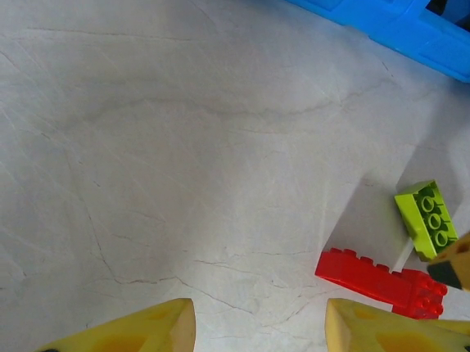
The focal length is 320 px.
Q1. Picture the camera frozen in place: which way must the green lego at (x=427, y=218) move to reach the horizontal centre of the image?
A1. left

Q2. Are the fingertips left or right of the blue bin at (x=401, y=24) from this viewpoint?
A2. left

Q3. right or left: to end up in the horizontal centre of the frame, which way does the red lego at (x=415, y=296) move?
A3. left

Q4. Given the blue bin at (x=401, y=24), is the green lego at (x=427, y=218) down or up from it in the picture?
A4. down

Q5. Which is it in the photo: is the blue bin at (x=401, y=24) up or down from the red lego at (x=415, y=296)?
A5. up

